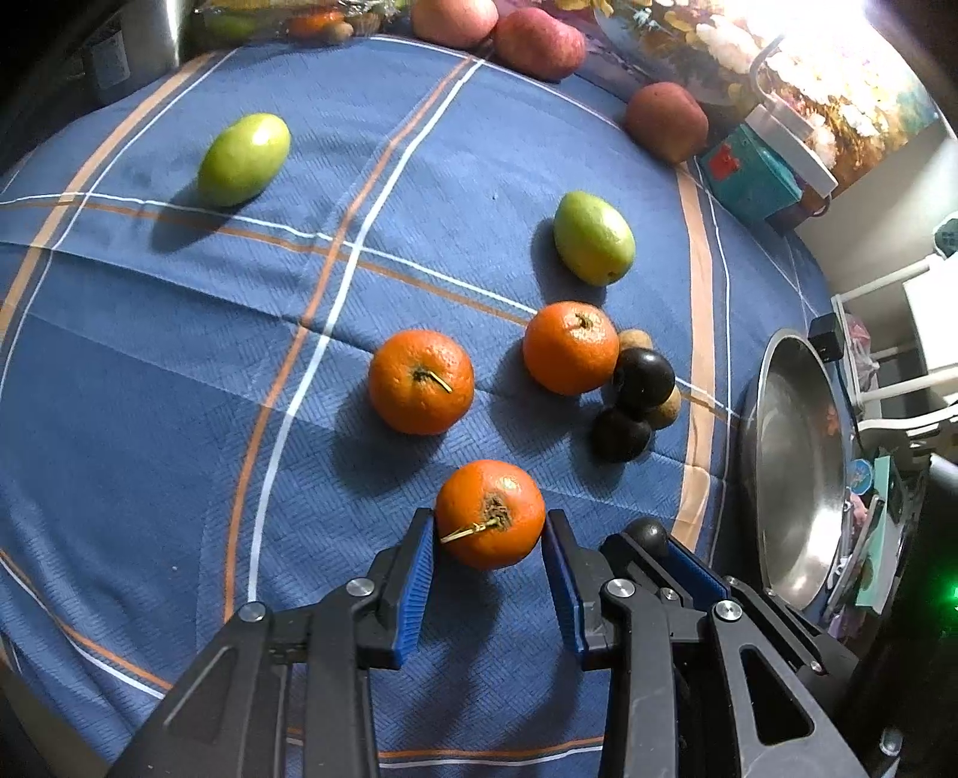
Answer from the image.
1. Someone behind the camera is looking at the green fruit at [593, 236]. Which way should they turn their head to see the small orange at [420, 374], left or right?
left
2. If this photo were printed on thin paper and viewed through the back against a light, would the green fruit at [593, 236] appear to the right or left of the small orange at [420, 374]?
left
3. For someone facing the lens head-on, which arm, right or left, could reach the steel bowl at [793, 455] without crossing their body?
left
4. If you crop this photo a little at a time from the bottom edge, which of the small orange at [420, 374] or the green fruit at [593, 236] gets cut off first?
the small orange
